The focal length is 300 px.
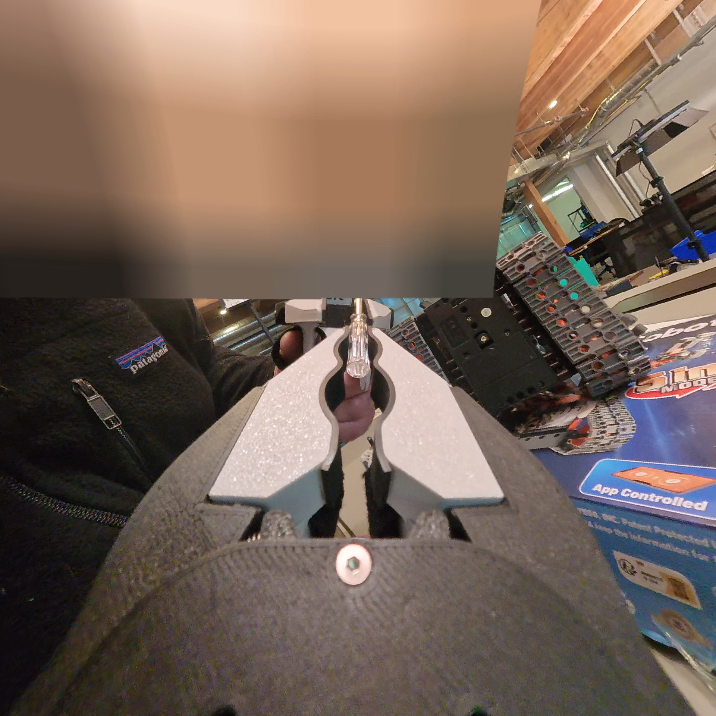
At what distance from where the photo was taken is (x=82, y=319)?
26.0 centimetres

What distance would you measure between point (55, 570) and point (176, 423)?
0.440ft

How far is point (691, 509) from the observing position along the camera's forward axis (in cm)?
11.2

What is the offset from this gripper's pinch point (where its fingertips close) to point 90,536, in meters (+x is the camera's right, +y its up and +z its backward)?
(-0.187, -0.140, -0.057)

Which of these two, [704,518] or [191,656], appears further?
[704,518]

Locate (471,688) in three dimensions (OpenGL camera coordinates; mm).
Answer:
(14, -42, -38)

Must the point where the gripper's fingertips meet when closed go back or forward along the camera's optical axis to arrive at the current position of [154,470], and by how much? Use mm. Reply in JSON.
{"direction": "forward", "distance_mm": 117}

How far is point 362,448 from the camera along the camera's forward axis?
2.354ft

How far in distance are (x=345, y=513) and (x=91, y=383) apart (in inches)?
13.53

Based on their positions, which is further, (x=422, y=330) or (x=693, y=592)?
(x=422, y=330)

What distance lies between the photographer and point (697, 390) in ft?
0.544

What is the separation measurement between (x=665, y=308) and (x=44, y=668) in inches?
29.50

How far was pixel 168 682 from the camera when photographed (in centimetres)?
3.8

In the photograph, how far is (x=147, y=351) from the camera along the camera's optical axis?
0.301 m

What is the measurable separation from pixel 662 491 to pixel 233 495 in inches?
6.60

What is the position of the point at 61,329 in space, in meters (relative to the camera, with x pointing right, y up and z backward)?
(-0.242, 0.023, -0.246)

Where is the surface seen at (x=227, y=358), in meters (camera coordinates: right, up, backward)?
(-0.195, -0.001, -0.450)

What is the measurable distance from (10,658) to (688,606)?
0.331m

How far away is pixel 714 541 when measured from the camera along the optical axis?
10.4 cm

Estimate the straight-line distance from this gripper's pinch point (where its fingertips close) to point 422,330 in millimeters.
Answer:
132

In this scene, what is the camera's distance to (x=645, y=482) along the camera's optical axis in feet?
0.438

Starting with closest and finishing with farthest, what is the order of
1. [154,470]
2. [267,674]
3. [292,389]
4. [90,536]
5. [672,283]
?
[267,674]
[292,389]
[90,536]
[154,470]
[672,283]

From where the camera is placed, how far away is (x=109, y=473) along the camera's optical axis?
239 mm

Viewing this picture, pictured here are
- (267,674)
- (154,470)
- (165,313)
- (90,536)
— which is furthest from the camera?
(165,313)

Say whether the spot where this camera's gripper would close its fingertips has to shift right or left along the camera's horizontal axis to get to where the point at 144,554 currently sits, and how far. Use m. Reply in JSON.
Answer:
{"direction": "left", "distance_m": 0.039}

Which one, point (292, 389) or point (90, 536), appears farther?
point (90, 536)

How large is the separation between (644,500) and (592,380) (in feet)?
0.319
